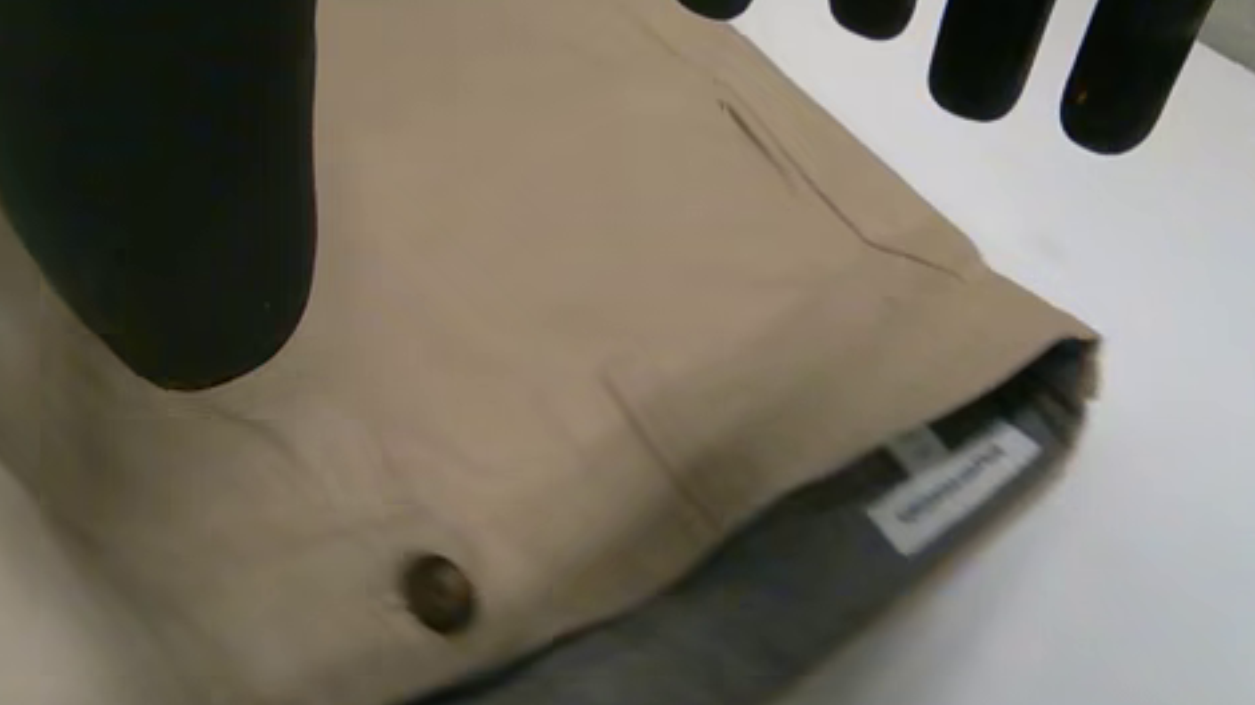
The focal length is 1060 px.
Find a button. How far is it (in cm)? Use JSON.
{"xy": [439, 594], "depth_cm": 24.7}
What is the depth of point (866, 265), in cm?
37.8
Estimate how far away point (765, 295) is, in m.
0.353
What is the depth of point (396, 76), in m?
0.392
